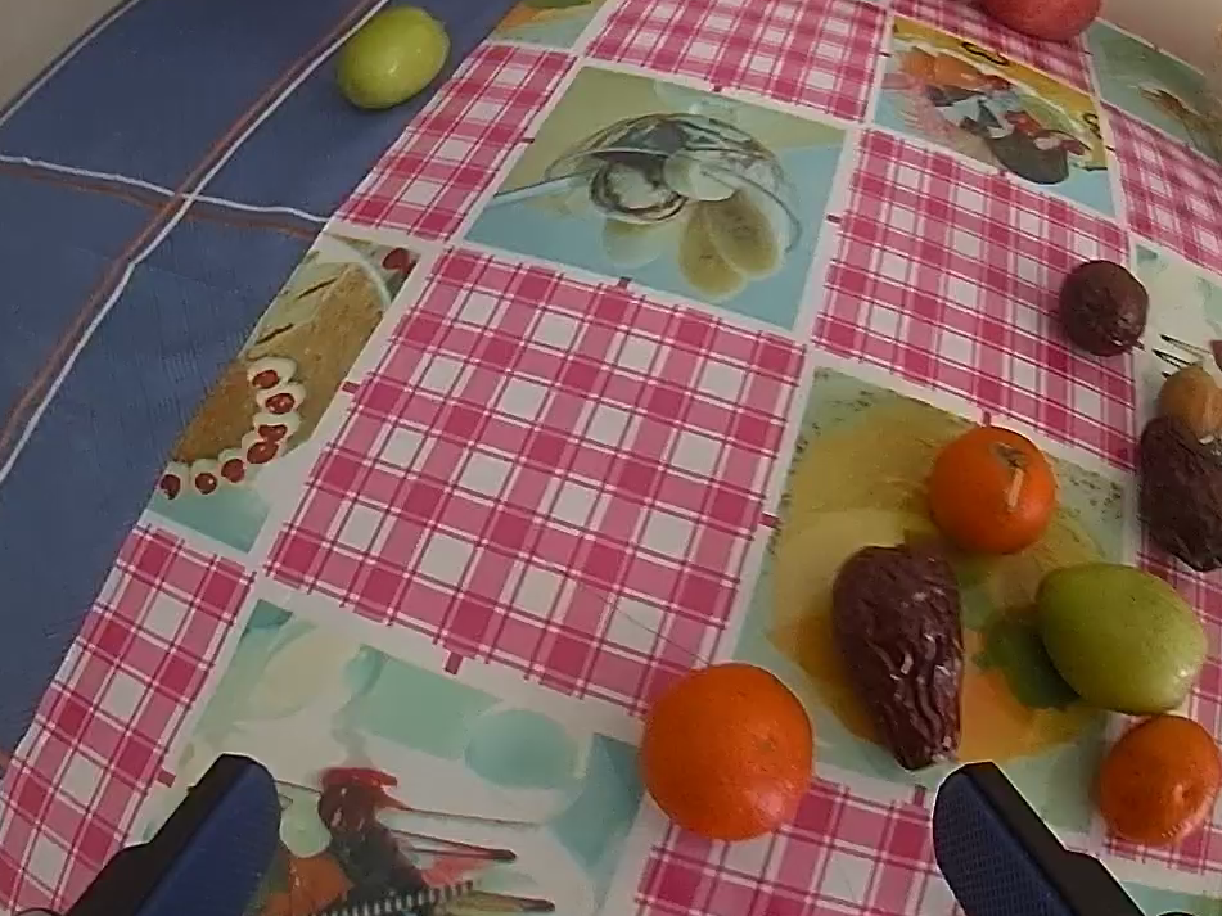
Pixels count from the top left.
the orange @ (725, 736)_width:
4cm
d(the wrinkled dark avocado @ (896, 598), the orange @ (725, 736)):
5cm
